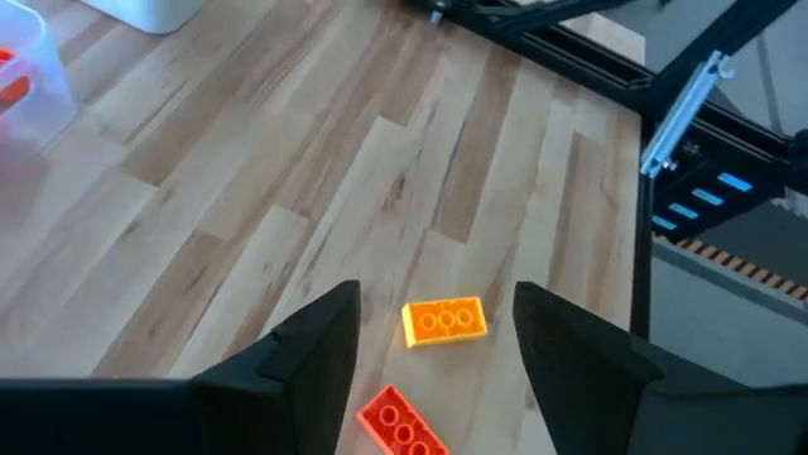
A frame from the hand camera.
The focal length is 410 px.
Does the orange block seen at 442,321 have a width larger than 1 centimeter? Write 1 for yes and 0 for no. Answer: 1
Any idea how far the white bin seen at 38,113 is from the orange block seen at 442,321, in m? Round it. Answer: The distance is about 0.35 meters.
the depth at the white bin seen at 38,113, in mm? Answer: That's 308 millimeters.
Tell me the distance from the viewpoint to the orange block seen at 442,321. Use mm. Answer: That's 329 millimeters.
